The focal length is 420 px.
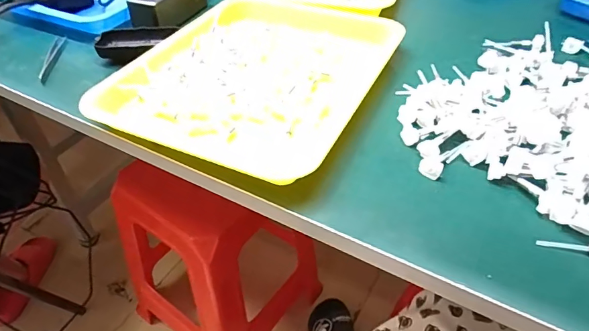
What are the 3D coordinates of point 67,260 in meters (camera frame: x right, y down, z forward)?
(-0.678, 0.285, 1.190)

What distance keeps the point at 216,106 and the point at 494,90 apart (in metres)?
0.288

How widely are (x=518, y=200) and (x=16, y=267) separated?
1.186 m

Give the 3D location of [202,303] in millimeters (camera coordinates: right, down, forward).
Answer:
(-172, 257, 757)

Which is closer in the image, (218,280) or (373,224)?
(373,224)

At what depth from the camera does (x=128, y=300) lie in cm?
107.5

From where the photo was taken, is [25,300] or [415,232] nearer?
[415,232]

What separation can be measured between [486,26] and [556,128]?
0.245 meters

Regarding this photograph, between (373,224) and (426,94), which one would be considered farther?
(426,94)

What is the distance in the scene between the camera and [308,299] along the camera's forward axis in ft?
3.404

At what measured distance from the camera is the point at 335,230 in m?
0.331

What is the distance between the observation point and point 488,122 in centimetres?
40.0

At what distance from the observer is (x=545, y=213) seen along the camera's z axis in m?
0.344

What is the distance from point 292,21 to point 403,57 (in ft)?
0.525

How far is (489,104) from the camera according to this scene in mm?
427

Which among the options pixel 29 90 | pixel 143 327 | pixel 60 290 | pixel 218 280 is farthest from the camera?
pixel 60 290

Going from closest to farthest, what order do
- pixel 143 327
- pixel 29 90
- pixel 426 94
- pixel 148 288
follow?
pixel 426 94 → pixel 29 90 → pixel 148 288 → pixel 143 327

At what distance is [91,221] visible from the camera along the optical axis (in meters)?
1.192

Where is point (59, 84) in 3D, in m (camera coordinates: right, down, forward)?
(-0.294, -0.101, 0.503)

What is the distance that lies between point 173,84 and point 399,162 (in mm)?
257

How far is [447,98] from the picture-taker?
0.428m

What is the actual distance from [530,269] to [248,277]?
688 mm

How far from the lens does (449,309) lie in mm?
464
